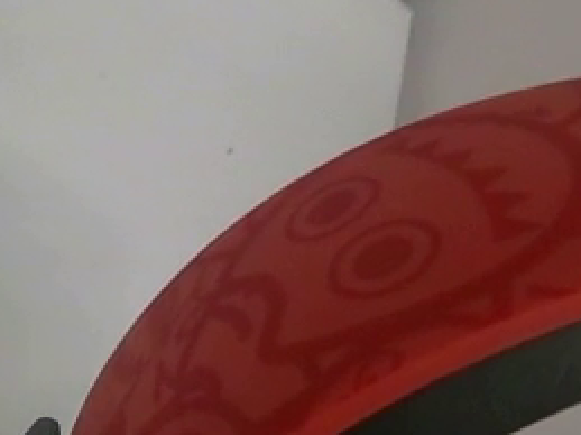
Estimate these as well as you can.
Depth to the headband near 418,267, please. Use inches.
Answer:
2.7 in
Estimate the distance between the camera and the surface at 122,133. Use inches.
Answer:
20.9 in
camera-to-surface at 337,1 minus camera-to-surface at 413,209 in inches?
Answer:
28.1 in
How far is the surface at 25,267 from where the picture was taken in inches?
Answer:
18.2 in
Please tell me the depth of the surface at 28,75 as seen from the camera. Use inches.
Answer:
17.9 in
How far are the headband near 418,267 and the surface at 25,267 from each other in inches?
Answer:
16.6 in
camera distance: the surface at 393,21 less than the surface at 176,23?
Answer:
nope
